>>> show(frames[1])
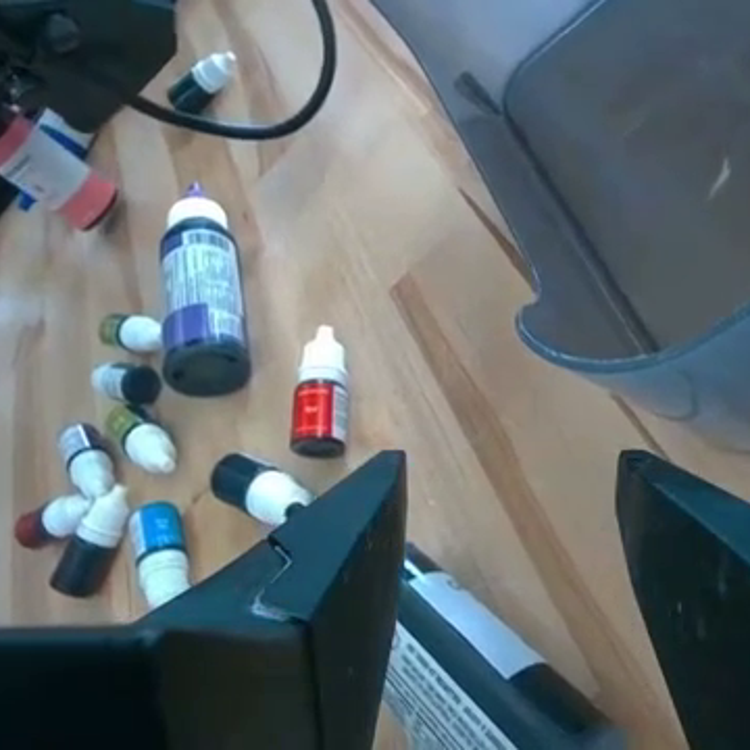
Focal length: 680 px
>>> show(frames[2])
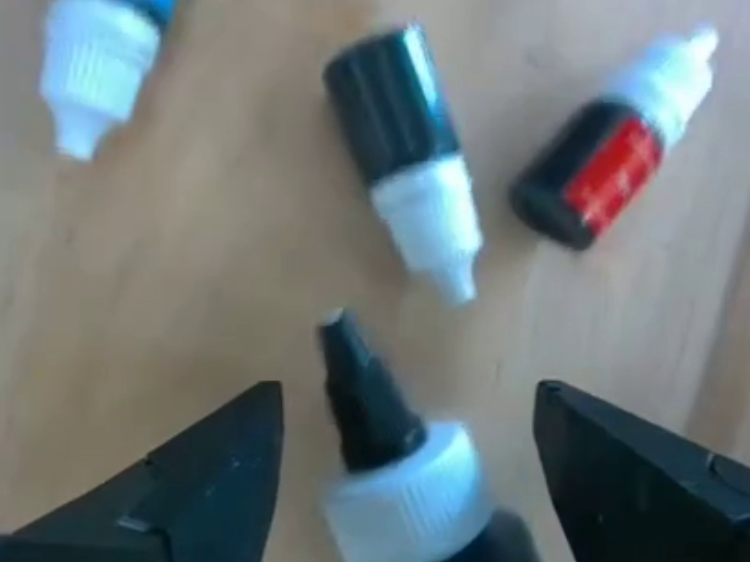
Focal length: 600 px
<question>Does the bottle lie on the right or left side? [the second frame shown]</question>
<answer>right</answer>
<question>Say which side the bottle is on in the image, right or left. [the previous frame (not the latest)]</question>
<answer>left</answer>
